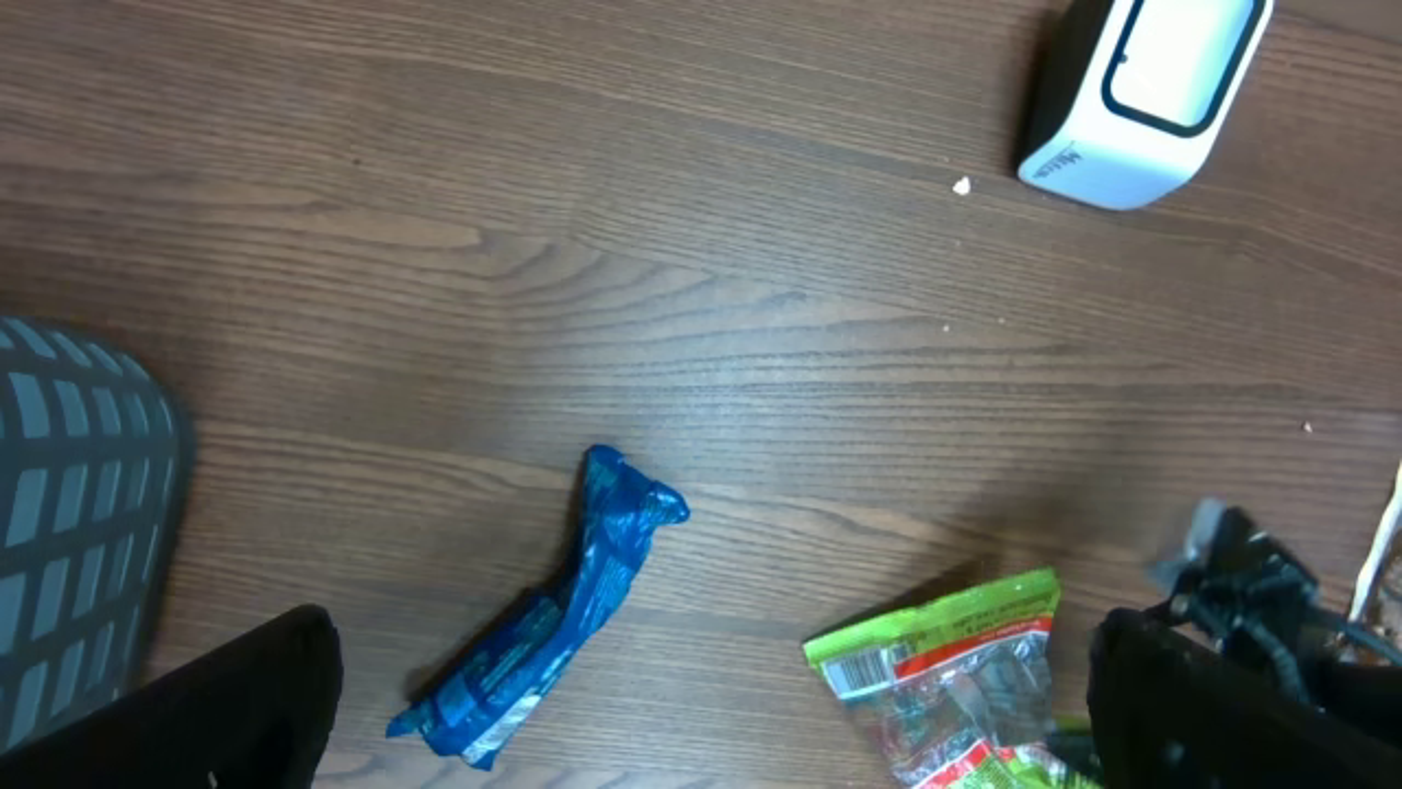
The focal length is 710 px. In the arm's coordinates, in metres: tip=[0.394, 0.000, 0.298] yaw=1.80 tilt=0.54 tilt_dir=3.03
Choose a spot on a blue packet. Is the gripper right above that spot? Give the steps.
Blue packet: at (469, 713)
Where the gripper would land: (599, 487)
Error right in the picture ≈ -0.061 m
Error up in the picture ≈ -0.108 m
Picture right, in the arm's axes = (cos(yaw), sin(yaw)) = (cos(1.80), sin(1.80)) = (-0.227, 0.974)
Picture up, in the arm's axes = (-sin(yaw), cos(yaw)) = (-0.974, -0.227)
Move = error right × picture right + error up × picture up = -0.061 × (-0.227, 0.974) + (-0.108) × (-0.974, -0.227) = (0.119, -0.035) m
Goal = tip + move = (0.394, 0.000) + (0.119, -0.035) = (0.513, -0.035) m
Length of the move = √(0.119² + (-0.035)²) = 0.124 m
Lined up (within 0.02 m)? 0.124 ≥ 0.02, so no
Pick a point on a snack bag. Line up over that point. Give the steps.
Snack bag: at (936, 671)
Where the gripper would land: (599, 487)
Error right in the picture ≈ 0.196 m
Error up in the picture ≈ -0.109 m
Picture right, in the arm's axes = (cos(yaw), sin(yaw)) = (cos(1.80), sin(1.80)) = (-0.227, 0.974)
Picture up, in the arm's axes = (-sin(yaw), cos(yaw)) = (-0.974, -0.227)
Move = error right × picture right + error up × picture up = 0.196 × (-0.227, 0.974) + (-0.109) × (-0.974, -0.227) = (0.062, 0.216) m
Goal = tip + move = (0.394, 0.000) + (0.062, 0.216) = (0.456, 0.216) m
Length of the move = √(0.062² + 0.216²) = 0.225 m
Lined up already (within 0.02 m)? 0.225 ≥ 0.02, so no
